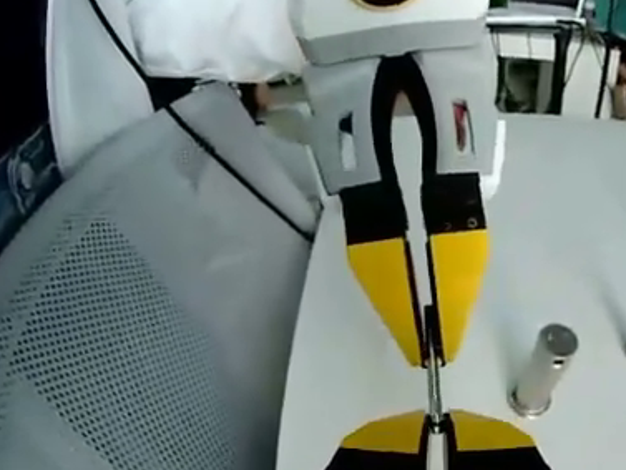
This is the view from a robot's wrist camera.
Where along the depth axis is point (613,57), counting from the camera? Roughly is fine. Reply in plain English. Roughly 126 cm.
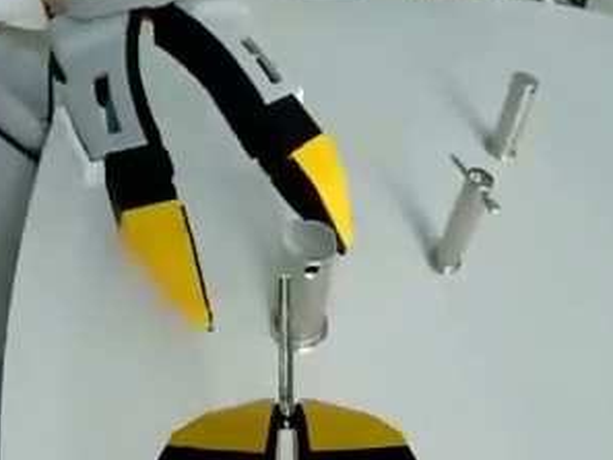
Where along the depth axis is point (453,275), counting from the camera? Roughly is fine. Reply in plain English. Roughly 23 cm.
